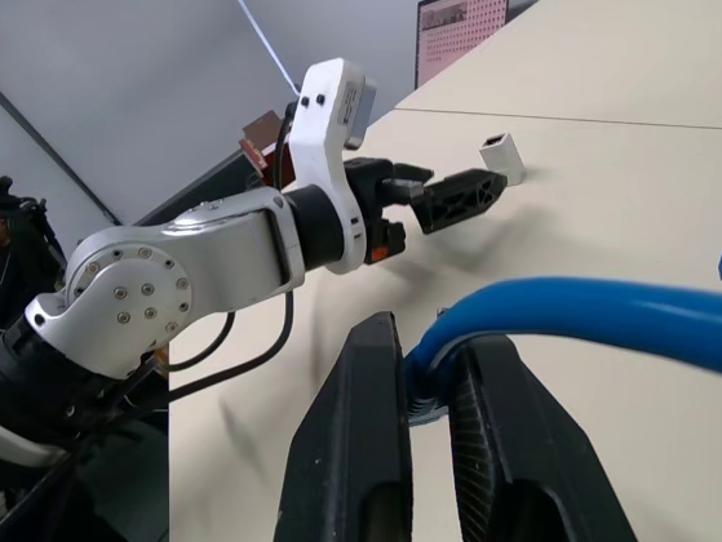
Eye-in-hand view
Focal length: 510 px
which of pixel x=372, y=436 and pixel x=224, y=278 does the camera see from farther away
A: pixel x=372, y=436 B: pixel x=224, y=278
B
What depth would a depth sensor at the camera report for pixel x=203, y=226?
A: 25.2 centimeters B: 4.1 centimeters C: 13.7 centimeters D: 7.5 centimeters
A
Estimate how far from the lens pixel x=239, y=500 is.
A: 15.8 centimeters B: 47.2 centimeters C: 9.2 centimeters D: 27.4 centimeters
D
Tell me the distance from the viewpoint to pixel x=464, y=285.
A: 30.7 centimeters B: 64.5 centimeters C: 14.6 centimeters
A
